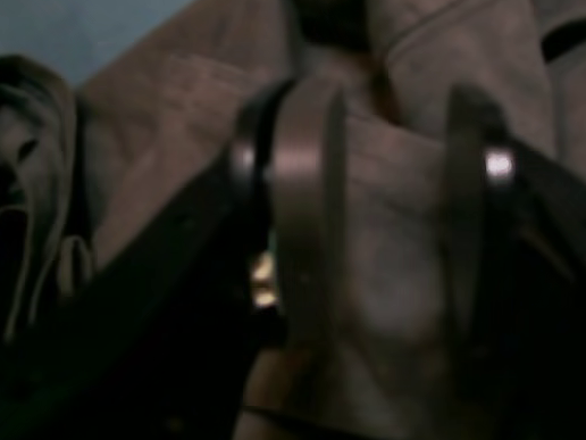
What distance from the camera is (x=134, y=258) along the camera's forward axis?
0.262ft

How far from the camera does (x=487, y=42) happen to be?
0.129m

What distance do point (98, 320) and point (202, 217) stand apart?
21mm

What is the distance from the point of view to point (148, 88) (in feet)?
0.811

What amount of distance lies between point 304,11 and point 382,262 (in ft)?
0.245

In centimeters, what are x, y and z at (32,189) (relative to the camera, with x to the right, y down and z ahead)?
(-9.5, -1.2, 24.7)

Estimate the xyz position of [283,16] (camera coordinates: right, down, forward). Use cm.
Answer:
(-0.2, -5.4, 16.2)

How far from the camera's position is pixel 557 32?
0.476 feet

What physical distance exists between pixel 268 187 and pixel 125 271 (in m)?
0.025

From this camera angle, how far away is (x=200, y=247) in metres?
0.080

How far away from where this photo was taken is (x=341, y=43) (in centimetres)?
16.3

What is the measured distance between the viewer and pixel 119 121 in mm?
255

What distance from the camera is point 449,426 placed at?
0.137m

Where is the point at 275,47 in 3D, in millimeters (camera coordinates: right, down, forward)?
(-4, -46, 163)

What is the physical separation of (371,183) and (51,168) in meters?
0.165

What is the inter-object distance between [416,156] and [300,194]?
0.041m

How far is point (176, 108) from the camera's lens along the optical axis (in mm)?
171
